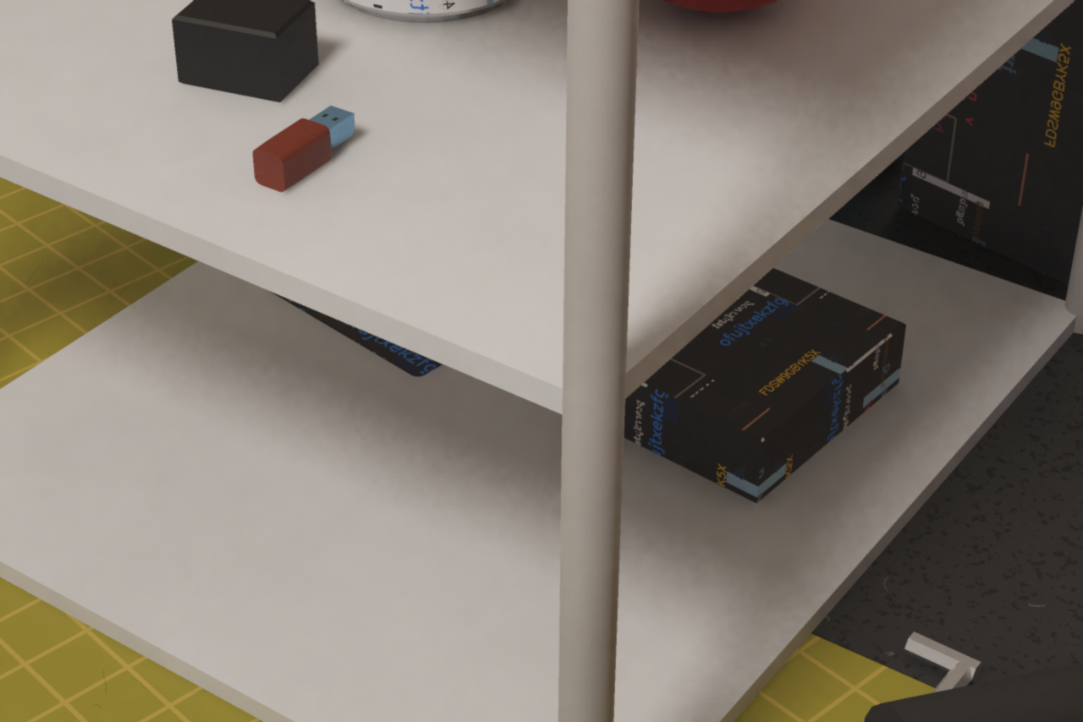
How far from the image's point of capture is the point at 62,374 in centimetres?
76.0

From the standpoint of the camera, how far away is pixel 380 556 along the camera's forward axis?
679mm

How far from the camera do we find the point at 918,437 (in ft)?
2.401

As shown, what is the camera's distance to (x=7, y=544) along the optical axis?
68.3 cm

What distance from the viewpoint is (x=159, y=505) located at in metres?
0.699

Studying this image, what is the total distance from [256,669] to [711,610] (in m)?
0.142

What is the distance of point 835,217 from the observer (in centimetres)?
86.5

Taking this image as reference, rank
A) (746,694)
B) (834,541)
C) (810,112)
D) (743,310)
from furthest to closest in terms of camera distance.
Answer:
(743,310) > (834,541) > (746,694) > (810,112)

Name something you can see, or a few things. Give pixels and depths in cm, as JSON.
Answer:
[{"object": "plug", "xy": [301, 148], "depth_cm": 55.0}]

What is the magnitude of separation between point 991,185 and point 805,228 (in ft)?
1.004

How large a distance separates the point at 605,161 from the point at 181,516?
1.010 ft

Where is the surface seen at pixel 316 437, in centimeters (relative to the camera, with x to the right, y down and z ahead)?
(-7.8, 2.7, 73.0)

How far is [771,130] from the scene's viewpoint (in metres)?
0.580

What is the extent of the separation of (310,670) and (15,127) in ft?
0.604

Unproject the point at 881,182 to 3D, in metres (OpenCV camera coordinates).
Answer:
(0.144, -0.076, 0.888)

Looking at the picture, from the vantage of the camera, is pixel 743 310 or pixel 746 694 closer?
pixel 746 694

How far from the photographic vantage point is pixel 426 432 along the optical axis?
0.733m

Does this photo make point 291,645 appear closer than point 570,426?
No
